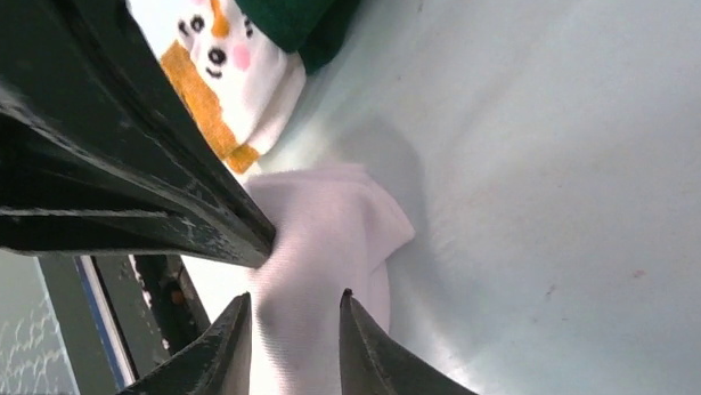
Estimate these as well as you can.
How far should you strafe to line up with the dark green sock near (302, 7)? No need to be exact.
Answer:
From here, 2mm to the right.
how far do the fingers have to go forward to get to the dark green sock near (302, 7)
No need to be exact.
Answer:
90mm forward.
